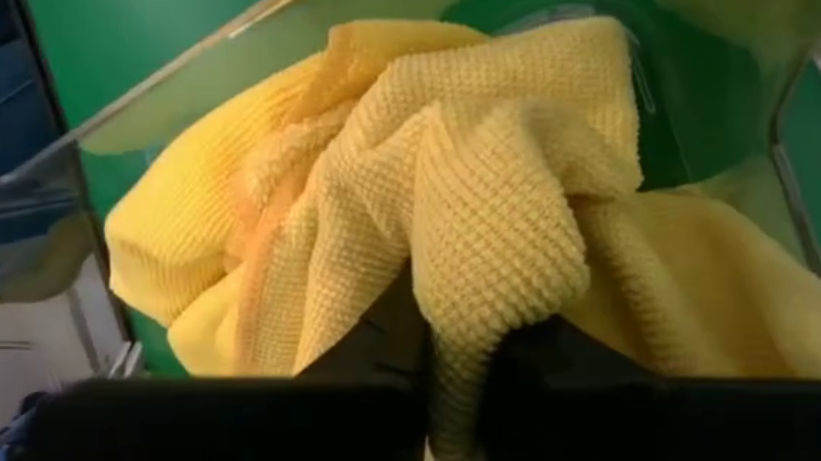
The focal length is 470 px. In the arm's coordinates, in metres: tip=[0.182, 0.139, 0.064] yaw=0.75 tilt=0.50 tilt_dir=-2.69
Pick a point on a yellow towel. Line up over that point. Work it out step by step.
Yellow towel: at (478, 305)
Spot straight below the gripper: (515, 221)
Error right in the picture ≈ 0.018 m (measured parallel to the ground, though from here the point appears left of the landing spot)
Error up in the picture ≈ 0.012 m (measured parallel to the ground, though from here the point appears below the landing spot)
Picture right, in the arm's axes = (cos(yaw), sin(yaw)) = (cos(0.75), sin(0.75)) = (0.732, 0.682)
Picture up, in the arm's axes = (-sin(yaw), cos(yaw)) = (-0.682, 0.732)
Move = error right × picture right + error up × picture up = 0.018 × (0.732, 0.682) + 0.012 × (-0.682, 0.732) = (0.005, 0.021) m
New position = tip + move = (0.182, 0.139) + (0.005, 0.021) = (0.187, 0.160) m
Length of the move = √(0.005² + 0.021²) = 0.022 m
Lined up before moving (within 0.02 m)? 0.022 ≥ 0.02, so no
